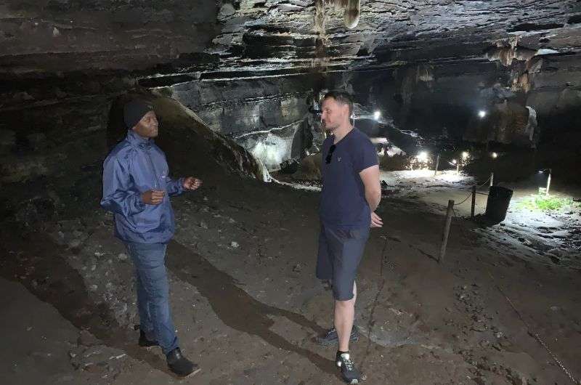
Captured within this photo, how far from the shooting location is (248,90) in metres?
15.7

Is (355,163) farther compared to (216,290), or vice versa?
(216,290)

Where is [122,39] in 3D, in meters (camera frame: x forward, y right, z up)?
(5.86, -2.73, 2.48)

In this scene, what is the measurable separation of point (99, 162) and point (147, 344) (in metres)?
4.45

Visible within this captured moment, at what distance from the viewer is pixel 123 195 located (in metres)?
2.66

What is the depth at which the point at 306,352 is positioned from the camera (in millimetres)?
3324

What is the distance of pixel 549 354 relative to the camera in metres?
3.37

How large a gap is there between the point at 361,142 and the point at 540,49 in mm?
13787

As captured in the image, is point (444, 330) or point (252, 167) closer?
point (444, 330)

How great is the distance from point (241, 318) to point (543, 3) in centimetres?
855

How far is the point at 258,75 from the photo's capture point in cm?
1459

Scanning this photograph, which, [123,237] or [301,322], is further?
[301,322]

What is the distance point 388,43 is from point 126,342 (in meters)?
12.0

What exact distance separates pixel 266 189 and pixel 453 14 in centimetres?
595

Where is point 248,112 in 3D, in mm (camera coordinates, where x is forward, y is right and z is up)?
(16078, -1860, 3542)

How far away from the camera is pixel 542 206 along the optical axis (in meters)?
11.5

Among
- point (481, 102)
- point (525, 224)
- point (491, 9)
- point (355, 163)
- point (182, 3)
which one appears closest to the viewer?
point (355, 163)

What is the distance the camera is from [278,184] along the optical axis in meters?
9.51

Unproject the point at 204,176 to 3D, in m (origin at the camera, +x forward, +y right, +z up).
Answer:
(7.74, -1.85, 0.33)

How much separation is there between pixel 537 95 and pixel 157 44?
19.5 meters

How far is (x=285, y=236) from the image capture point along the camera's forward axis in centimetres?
596

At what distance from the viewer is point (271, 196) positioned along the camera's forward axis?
7.83 metres

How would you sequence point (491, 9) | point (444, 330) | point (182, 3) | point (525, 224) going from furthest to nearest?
point (525, 224)
point (491, 9)
point (182, 3)
point (444, 330)
